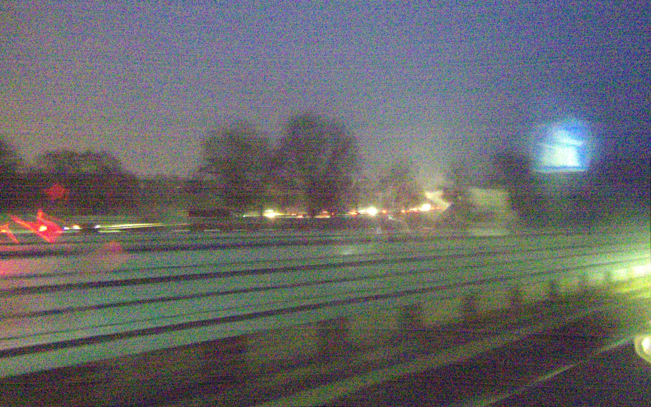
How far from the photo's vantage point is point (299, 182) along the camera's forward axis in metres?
33.9

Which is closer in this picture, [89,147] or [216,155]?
[216,155]

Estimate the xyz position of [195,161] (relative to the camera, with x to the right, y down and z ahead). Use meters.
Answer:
(-11.14, -3.55, 28.00)

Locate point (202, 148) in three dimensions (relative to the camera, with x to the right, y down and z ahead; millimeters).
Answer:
(-10584, -4642, 28216)

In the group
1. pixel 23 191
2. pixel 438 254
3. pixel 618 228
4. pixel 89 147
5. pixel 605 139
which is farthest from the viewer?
pixel 89 147

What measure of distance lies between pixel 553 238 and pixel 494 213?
1.90 meters

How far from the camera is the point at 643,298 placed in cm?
563

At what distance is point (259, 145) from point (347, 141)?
10.3 metres

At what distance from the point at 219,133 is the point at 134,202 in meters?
15.1

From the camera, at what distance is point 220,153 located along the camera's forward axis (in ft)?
88.3

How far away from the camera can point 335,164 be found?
3292 centimetres

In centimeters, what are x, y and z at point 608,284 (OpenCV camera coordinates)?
(482, 129, 575)

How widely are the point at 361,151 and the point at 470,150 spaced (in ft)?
103

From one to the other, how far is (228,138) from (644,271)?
2733cm

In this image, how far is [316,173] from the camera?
31.5 m

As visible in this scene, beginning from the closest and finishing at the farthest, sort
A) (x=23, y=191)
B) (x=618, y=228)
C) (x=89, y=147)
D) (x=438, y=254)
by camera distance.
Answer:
(x=438, y=254) < (x=618, y=228) < (x=23, y=191) < (x=89, y=147)

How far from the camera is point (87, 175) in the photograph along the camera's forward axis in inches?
2011

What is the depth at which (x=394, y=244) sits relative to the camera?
3268 millimetres

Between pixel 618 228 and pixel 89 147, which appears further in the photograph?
pixel 89 147

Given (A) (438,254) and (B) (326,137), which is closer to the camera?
(A) (438,254)

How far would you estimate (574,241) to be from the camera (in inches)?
212

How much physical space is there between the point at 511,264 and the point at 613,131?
3.33 meters

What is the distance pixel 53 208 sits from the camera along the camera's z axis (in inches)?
494
